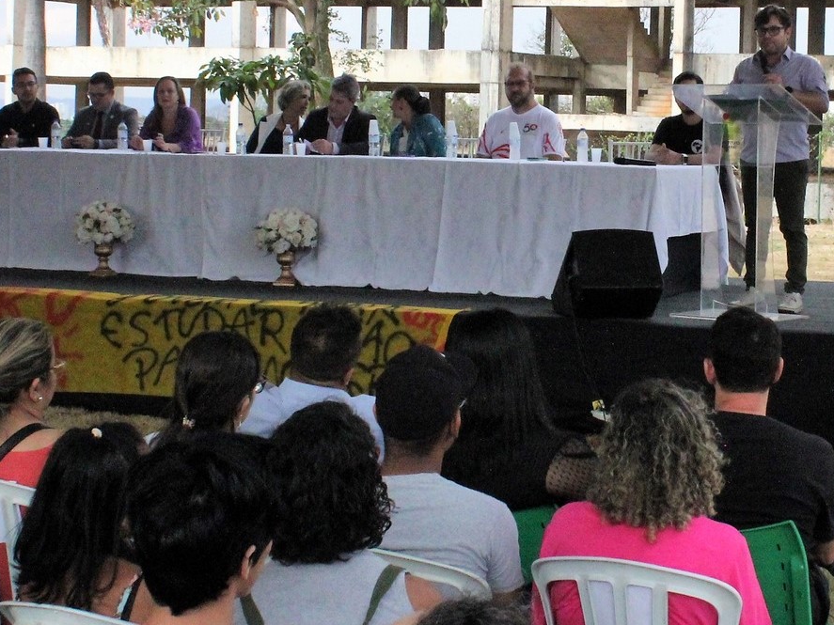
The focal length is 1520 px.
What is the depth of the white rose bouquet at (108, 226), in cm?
893.8
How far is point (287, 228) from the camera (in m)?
8.55
